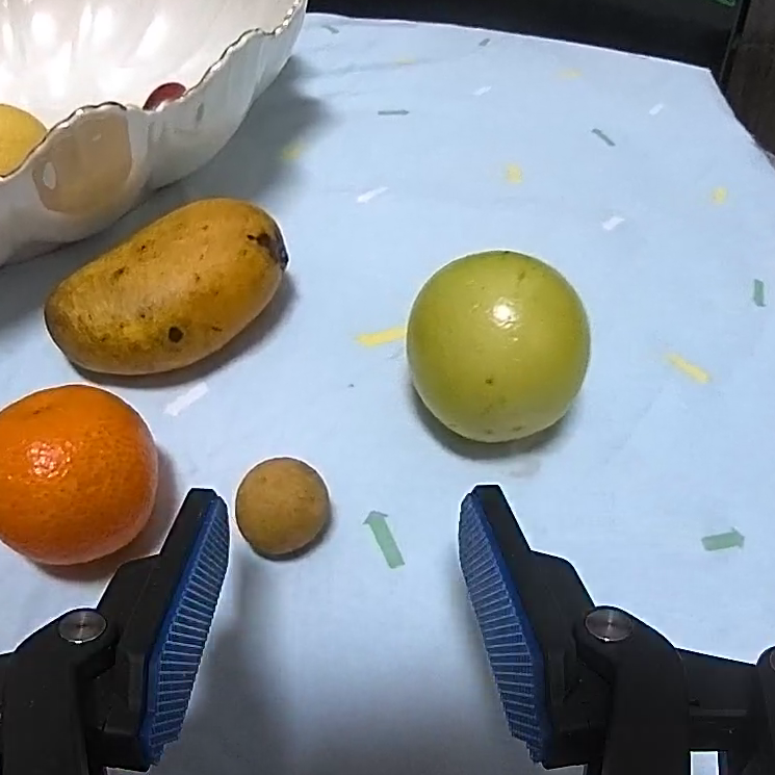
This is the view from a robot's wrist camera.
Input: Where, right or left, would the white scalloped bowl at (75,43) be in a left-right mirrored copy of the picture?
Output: Right
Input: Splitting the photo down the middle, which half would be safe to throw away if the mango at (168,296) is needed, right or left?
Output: Right
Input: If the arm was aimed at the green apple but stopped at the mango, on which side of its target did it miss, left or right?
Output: Left
